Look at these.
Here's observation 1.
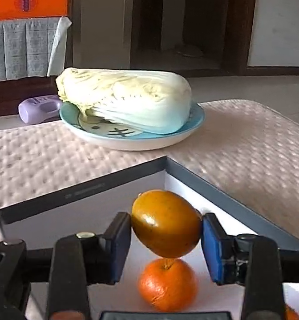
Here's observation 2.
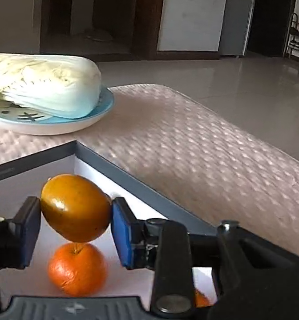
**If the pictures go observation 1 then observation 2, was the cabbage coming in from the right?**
yes

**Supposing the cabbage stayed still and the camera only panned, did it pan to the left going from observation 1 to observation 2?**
no

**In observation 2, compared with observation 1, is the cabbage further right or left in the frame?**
left

